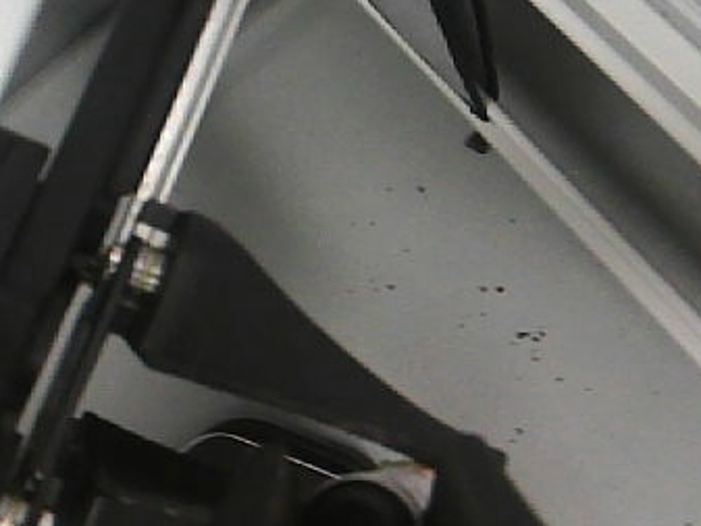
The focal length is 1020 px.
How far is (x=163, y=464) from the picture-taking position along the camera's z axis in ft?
0.509

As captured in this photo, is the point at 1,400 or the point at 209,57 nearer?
the point at 1,400

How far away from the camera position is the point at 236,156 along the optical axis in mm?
1229

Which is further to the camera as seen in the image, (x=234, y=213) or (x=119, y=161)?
(x=234, y=213)

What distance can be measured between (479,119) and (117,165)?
1.794 ft

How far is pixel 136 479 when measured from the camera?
0.148 meters

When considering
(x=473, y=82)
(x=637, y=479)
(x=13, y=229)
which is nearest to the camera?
(x=13, y=229)

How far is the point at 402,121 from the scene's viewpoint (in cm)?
117.9

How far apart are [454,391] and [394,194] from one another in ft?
0.777

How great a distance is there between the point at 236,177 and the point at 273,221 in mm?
76

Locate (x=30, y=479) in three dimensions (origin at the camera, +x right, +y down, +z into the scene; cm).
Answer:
(-4.5, 3.1, 14.6)

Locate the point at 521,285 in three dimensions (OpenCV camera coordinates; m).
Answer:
(0.184, 0.025, 1.096)

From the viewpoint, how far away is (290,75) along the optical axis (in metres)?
1.232

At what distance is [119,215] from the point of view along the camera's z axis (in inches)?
6.14

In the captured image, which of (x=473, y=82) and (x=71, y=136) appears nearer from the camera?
(x=71, y=136)

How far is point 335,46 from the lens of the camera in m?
1.224

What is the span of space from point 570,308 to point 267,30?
0.508 meters

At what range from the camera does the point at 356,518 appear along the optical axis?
116mm

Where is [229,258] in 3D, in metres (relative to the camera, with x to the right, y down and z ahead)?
(-0.018, -0.001, 0.153)

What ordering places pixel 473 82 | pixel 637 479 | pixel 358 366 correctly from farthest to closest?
1. pixel 637 479
2. pixel 473 82
3. pixel 358 366

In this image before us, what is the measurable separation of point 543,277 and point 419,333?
149 mm

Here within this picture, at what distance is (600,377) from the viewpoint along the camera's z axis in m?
1.051

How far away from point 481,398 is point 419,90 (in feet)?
1.194
